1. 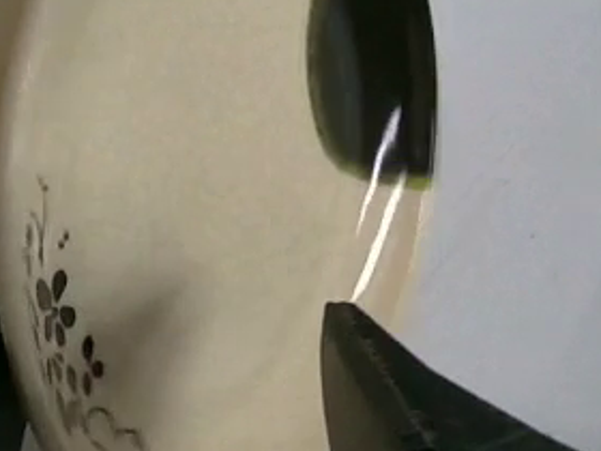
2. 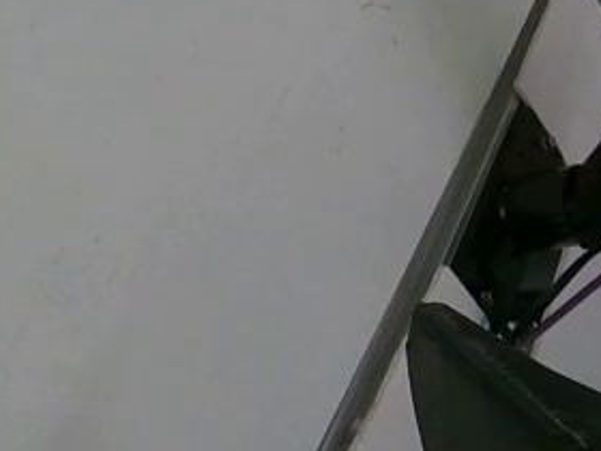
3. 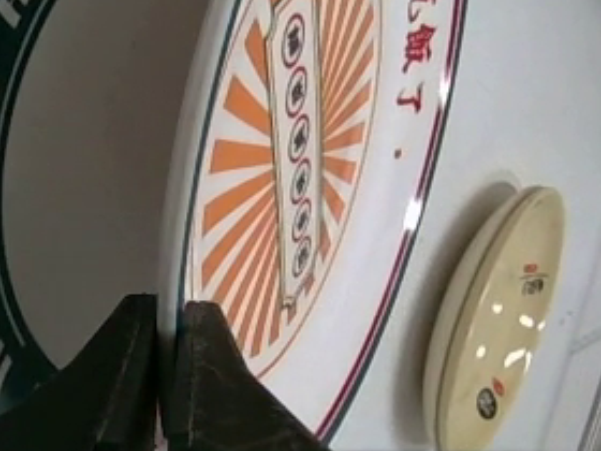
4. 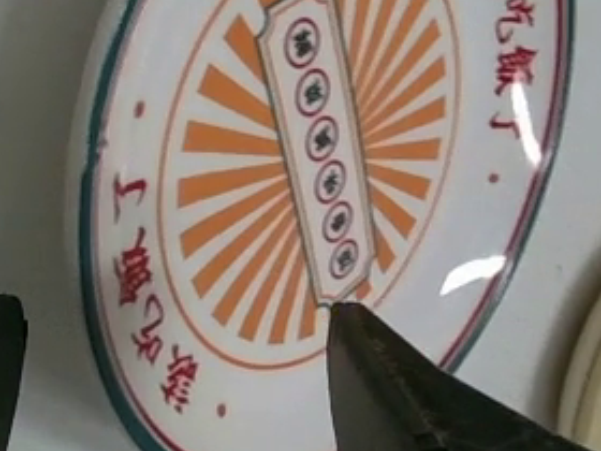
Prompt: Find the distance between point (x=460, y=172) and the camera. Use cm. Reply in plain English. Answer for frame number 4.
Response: I'd say 26.3 centimeters.

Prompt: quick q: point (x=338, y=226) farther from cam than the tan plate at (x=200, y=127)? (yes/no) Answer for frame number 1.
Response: Yes

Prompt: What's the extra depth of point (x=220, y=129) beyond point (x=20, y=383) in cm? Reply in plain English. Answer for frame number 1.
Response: Around 4.3 centimeters, I think.

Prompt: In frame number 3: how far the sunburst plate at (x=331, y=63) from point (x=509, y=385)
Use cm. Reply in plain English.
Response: Roughly 34.6 centimeters in a straight line.

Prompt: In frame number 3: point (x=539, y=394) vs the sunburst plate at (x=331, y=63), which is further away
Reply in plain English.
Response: The farther one is point (x=539, y=394).

